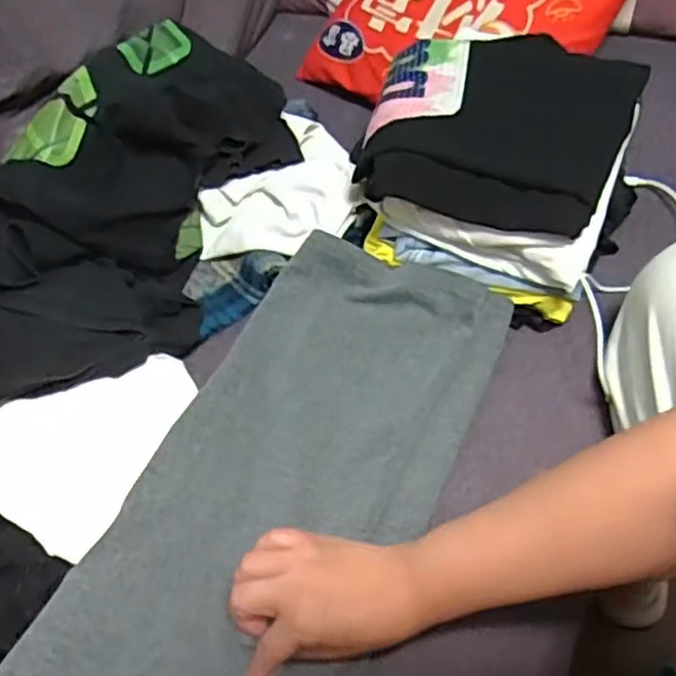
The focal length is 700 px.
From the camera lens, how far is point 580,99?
2.214 feet

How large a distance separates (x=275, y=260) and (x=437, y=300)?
0.601ft

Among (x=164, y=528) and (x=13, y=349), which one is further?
(x=13, y=349)

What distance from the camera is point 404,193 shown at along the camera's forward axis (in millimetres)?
660

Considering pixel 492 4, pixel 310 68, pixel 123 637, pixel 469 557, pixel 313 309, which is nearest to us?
pixel 469 557

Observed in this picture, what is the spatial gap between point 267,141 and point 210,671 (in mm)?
555

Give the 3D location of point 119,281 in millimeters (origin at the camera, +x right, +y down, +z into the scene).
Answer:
(-225, -57, 726)

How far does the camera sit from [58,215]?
0.67 metres

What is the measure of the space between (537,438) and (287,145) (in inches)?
16.93

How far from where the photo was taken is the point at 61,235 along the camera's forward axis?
2.240 feet

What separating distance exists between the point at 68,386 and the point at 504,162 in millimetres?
455

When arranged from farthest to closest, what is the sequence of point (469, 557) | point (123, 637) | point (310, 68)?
point (310, 68), point (123, 637), point (469, 557)

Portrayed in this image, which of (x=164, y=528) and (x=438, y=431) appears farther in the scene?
(x=438, y=431)

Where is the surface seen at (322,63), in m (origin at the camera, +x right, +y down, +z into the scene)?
(-0.021, -0.361, 0.949)

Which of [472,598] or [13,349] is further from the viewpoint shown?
[13,349]

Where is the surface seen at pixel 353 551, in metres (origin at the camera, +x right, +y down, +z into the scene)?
(0.011, 0.152, 0.491)

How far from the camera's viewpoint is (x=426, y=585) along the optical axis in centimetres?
45.7

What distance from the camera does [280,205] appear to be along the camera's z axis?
2.521 ft

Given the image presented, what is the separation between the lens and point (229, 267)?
2.590ft

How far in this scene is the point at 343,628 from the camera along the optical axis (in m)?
0.46

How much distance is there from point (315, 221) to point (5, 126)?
0.34 m

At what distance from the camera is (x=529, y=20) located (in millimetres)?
816

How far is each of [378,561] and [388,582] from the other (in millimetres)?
19
